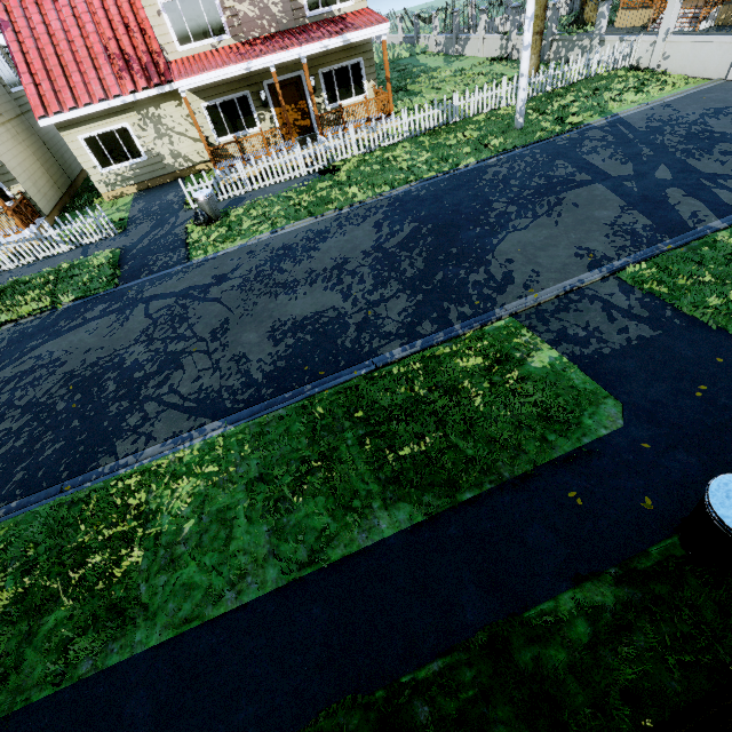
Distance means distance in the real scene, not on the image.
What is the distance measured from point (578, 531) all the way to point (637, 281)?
520 centimetres

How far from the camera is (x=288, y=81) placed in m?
15.2

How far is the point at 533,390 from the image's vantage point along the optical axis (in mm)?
5562

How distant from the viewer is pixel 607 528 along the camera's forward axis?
4074mm

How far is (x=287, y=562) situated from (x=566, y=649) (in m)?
3.03

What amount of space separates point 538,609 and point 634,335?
452cm

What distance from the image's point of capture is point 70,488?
6.01 m

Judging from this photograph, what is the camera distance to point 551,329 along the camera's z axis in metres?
6.41

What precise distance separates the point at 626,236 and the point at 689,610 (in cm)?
731

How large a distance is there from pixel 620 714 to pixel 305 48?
17.9m

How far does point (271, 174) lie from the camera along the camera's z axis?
1483 cm

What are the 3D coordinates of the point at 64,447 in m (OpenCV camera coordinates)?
(-5.47, 1.48, 6.64)

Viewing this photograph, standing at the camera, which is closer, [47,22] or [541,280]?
[541,280]

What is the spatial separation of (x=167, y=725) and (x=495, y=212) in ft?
36.6

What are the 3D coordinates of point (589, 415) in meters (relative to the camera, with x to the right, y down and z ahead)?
(3.10, 0.69, 5.08)

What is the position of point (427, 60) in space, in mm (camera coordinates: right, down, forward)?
(4548, -22740, 27203)

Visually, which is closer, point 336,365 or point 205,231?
point 336,365

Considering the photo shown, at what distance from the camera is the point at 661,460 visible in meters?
4.48

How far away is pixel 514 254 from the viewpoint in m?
8.25

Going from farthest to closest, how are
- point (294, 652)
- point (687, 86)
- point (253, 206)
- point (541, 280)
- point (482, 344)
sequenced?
1. point (687, 86)
2. point (253, 206)
3. point (541, 280)
4. point (482, 344)
5. point (294, 652)

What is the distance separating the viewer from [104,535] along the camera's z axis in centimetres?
523

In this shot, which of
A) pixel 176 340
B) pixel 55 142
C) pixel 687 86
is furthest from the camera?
pixel 55 142
